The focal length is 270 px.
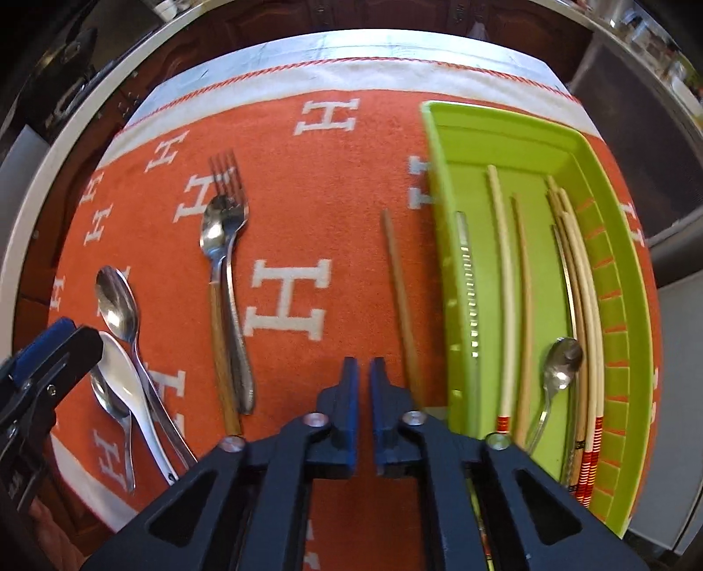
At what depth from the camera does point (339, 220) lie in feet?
0.497

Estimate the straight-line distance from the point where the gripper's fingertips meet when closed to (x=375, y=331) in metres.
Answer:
0.023

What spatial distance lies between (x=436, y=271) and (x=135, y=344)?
208 millimetres

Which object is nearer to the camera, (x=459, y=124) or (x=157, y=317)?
(x=459, y=124)

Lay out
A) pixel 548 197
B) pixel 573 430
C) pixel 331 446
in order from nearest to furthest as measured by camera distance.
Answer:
pixel 331 446
pixel 573 430
pixel 548 197

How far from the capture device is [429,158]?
142mm

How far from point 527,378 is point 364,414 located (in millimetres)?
88

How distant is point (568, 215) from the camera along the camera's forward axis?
13.3 centimetres

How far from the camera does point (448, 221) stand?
0.322 feet

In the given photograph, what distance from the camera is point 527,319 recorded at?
0.128 metres

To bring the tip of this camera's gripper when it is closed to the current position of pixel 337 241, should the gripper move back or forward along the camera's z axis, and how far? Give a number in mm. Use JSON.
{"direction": "forward", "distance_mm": 19}

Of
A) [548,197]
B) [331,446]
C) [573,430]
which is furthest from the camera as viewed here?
[548,197]

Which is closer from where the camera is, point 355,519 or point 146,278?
point 355,519

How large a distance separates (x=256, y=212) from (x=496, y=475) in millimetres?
179

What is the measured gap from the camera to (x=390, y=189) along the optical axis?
0.154 metres

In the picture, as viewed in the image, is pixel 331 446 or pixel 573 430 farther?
pixel 573 430

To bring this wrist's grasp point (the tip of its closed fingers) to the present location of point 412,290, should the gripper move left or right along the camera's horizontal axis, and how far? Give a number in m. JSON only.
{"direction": "right", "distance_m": 0.025}

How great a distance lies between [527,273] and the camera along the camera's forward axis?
0.438 feet

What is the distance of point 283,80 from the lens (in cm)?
19.5

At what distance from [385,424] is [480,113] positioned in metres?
0.161

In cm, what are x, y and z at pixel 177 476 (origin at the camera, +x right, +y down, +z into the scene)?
(-12.2, 11.5, 11.7)

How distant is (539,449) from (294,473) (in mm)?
138

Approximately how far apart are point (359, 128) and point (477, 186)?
0.094 metres

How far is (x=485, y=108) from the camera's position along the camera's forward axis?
4.41 inches

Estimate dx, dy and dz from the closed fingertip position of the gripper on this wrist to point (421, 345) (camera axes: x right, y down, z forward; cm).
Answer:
(2.8, -1.5, 0.4)

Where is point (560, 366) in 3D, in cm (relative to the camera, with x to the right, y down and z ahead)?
(10.6, 3.5, 11.4)

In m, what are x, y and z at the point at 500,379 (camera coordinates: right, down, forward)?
(0.072, 0.041, 0.124)
